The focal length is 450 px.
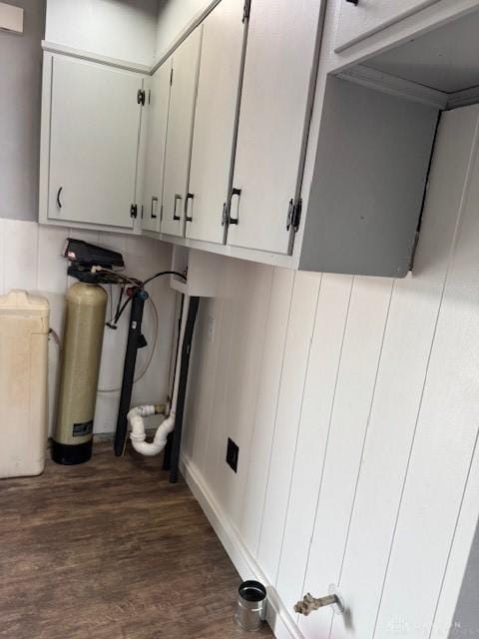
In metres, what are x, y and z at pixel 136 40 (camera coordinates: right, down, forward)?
(-0.52, -1.40, 2.29)

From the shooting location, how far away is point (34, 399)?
7.77ft

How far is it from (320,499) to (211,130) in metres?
1.29

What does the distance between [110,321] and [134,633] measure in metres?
1.65

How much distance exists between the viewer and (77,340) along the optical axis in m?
2.46

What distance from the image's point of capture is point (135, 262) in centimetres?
274

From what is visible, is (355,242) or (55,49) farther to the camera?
(55,49)

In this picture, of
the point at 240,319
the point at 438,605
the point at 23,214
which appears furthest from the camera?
the point at 23,214

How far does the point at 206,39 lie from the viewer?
5.40 feet

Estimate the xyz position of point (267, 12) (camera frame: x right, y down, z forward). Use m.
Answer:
(0.08, -0.82, 1.22)

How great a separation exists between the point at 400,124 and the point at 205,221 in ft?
2.44

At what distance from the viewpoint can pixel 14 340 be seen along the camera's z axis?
7.52 ft

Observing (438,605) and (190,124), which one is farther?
(190,124)

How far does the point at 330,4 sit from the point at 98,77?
164cm

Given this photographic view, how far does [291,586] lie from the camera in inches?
62.9

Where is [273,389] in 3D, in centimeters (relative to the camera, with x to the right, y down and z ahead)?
(13, 27, 175)

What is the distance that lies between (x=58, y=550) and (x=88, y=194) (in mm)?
1670

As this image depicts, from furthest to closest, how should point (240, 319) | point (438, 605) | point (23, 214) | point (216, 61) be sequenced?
point (23, 214) → point (240, 319) → point (216, 61) → point (438, 605)

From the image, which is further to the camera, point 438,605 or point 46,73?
point 46,73

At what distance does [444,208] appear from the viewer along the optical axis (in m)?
1.08

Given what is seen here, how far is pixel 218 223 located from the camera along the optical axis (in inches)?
58.2

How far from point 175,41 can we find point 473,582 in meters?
2.19

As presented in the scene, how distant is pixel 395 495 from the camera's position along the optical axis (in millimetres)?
1176
